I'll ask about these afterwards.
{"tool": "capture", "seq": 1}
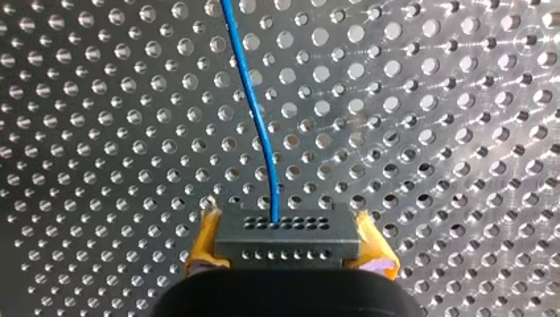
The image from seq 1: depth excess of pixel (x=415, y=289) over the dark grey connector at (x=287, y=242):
15.7 cm.
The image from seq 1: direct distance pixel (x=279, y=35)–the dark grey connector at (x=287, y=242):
15.4 cm.
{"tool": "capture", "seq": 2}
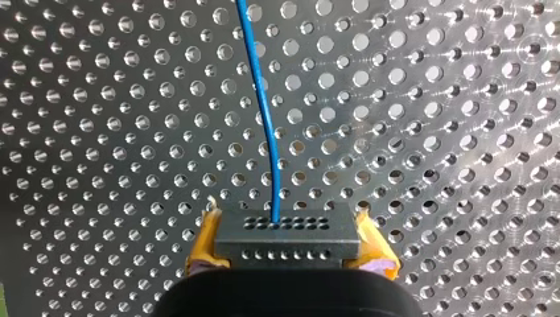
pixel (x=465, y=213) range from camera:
24.6 cm.
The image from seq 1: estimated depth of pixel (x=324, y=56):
22.9 cm.
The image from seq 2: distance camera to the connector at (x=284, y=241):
10.9 cm.
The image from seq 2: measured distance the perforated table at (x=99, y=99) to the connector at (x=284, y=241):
20.3 cm.
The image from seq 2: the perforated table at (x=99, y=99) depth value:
26.0 cm.
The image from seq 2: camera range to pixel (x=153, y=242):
28.6 cm.
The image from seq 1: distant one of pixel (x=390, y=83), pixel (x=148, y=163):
Pixel (x=148, y=163).
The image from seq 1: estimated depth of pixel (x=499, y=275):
25.6 cm.
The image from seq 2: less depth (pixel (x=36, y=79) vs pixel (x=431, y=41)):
Pixel (x=431, y=41).
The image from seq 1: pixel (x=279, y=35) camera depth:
22.9 cm.
